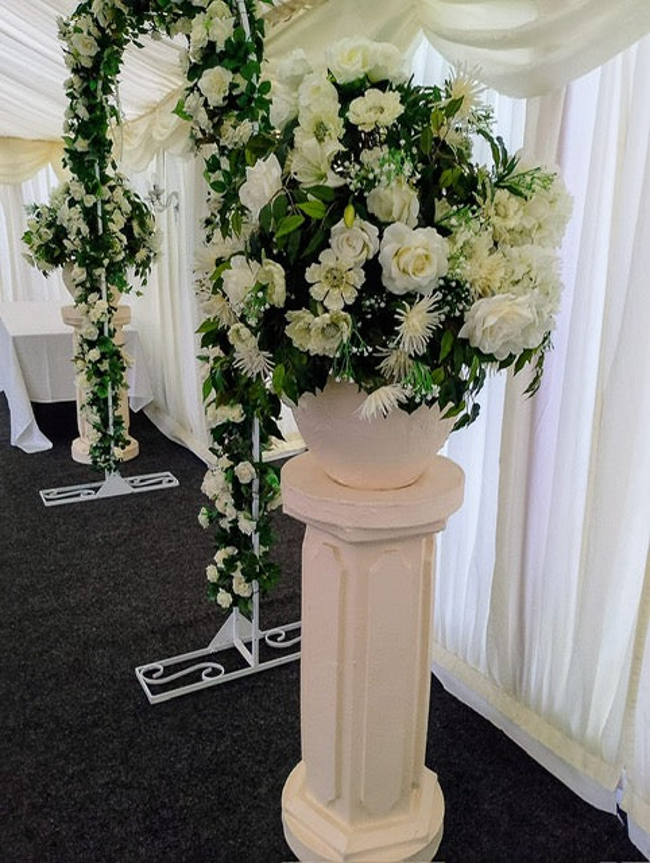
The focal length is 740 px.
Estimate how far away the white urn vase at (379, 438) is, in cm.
133.5
